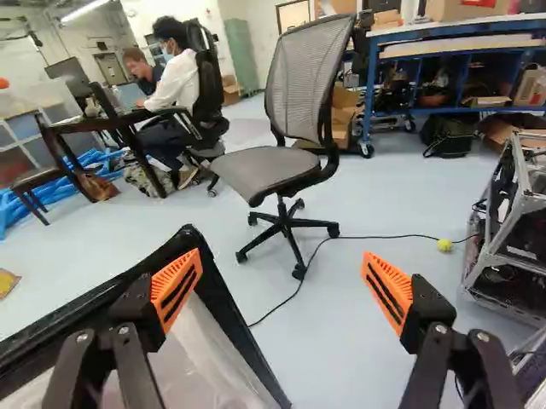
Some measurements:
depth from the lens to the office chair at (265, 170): 34.7 inches
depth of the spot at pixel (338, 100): 81.8 inches
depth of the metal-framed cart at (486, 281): 31.6 inches
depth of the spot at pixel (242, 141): 120.7 inches
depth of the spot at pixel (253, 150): 43.6 inches
